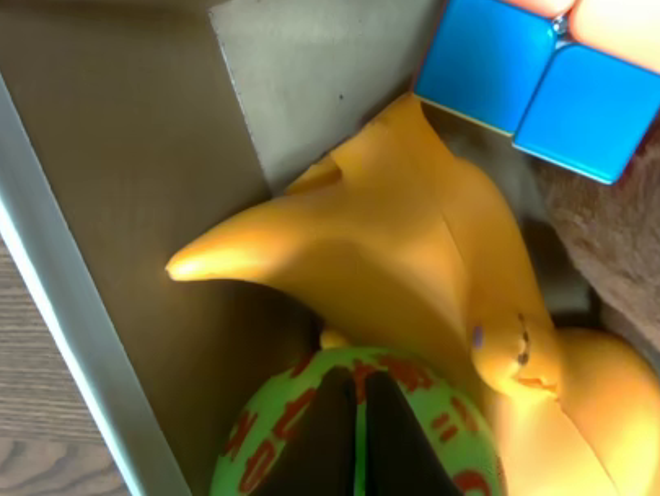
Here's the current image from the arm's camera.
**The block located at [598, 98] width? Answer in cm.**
2.3 centimeters

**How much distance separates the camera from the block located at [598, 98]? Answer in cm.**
10.9 centimeters

